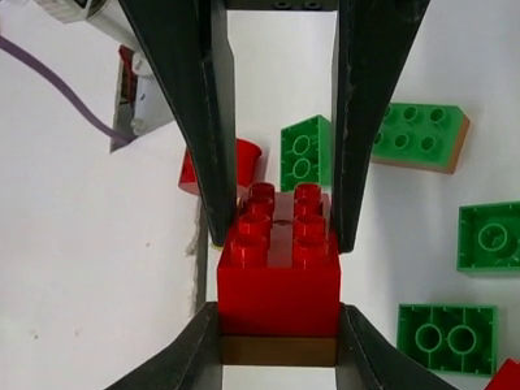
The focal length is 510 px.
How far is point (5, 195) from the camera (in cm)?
63.2
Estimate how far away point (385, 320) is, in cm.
28.0
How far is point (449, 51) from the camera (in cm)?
29.4
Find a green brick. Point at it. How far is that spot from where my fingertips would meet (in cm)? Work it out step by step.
Where the fingertips would meet: pixel (280, 320), depth ~ 14.9 cm
Green brick: pixel (450, 337), depth ~ 23.5 cm
Forward = object depth - fingertip depth = 23.5 - 14.9 = 8.6 cm
Right of the fingertips ~ 7.6 cm
Down from the fingertips ~ 2.1 cm
Straight-line distance = sqrt(forward**2 + right**2 + down**2) = sqrt(8.6**2 + 7.6**2 + 2.1**2) = 11.7 cm
